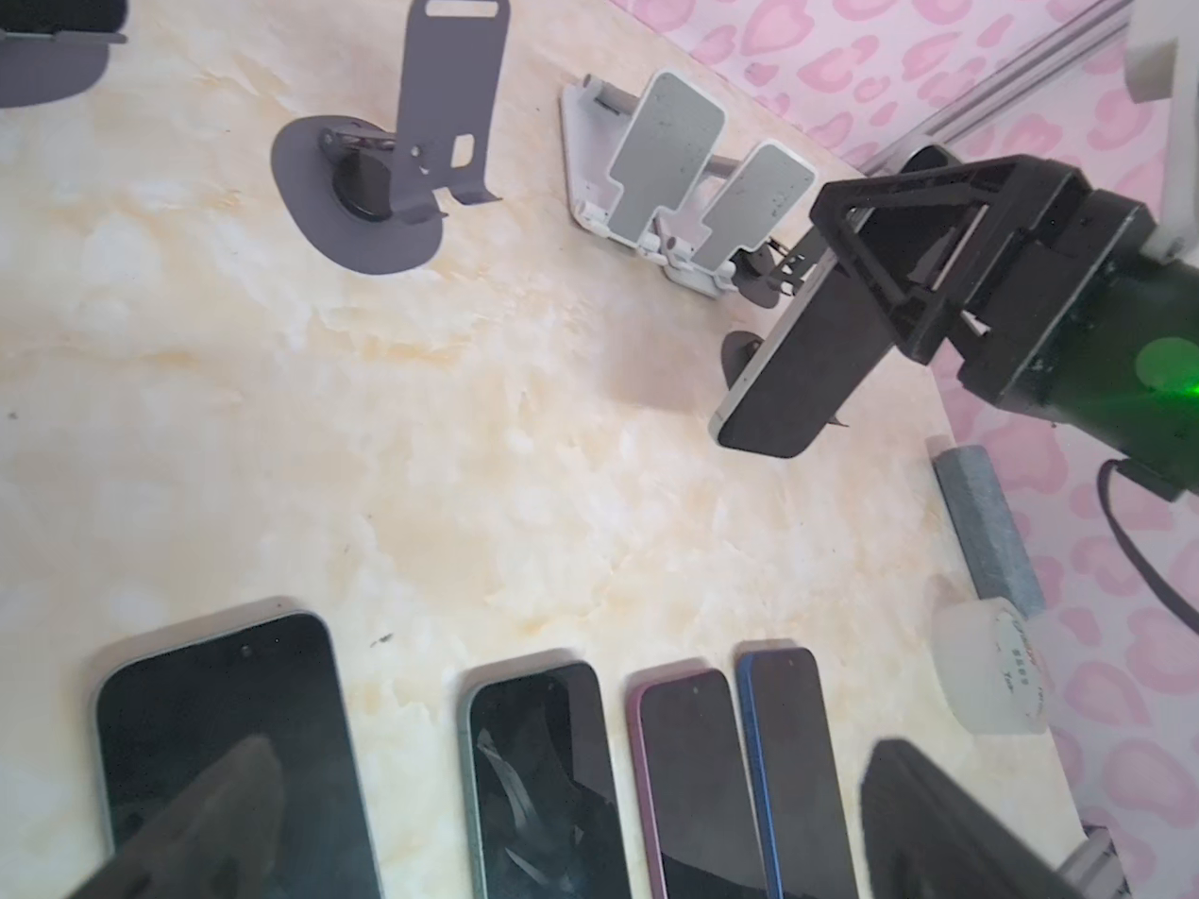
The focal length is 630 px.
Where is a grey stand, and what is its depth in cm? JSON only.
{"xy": [357, 175], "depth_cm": 31.1}
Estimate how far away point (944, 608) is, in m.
0.542
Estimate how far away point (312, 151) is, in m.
0.306
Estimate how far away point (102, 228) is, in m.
0.238
